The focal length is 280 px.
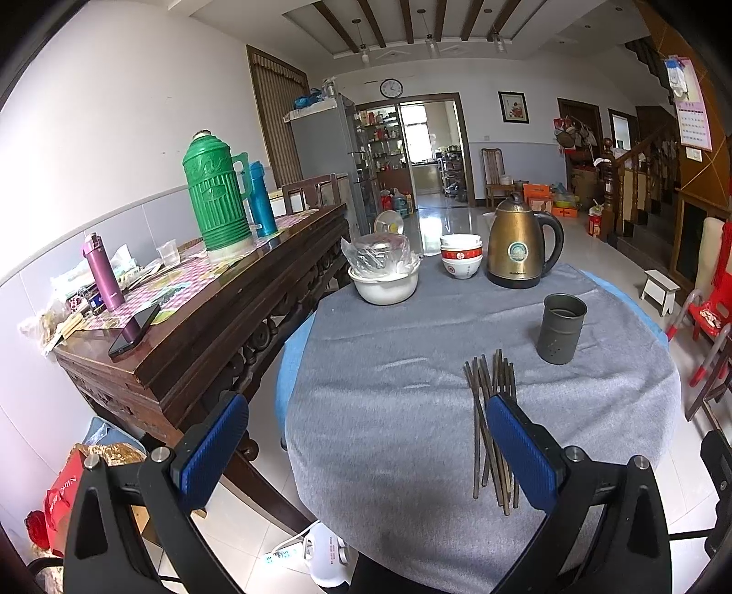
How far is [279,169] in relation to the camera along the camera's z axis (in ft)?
7.93

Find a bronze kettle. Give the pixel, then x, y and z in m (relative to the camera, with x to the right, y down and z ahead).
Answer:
(519, 245), at (0.369, -0.165, 0.586)

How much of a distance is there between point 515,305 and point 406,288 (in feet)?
0.86

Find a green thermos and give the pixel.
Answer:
(215, 201)

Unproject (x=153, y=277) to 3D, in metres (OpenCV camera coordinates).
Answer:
(-0.671, -0.117, 0.698)

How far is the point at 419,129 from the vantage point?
390.7 cm

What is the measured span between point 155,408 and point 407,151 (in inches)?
188.28

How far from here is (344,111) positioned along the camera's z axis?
2399 millimetres

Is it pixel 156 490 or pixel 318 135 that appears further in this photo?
pixel 318 135

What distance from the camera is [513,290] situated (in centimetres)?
63.3

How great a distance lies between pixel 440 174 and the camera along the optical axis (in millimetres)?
4326

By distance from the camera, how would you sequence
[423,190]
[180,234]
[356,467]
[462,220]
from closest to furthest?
[356,467], [180,234], [462,220], [423,190]

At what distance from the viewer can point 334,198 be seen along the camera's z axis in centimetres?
165.5

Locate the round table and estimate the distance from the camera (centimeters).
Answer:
(389, 411), 40.4 centimeters

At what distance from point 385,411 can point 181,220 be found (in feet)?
5.13

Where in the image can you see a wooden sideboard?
[206,320]

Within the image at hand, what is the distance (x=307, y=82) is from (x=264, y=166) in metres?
2.12

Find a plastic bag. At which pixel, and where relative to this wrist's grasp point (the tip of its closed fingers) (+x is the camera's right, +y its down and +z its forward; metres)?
(378, 257), offset (0.030, -0.163, 0.490)

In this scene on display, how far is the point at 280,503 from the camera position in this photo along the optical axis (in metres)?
0.52

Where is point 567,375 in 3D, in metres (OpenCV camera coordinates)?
(0.336, 0.102, 0.372)

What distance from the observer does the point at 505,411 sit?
10.3cm

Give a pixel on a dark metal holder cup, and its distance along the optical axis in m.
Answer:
(562, 328), 0.365 m

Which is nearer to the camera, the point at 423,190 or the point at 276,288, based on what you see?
the point at 276,288
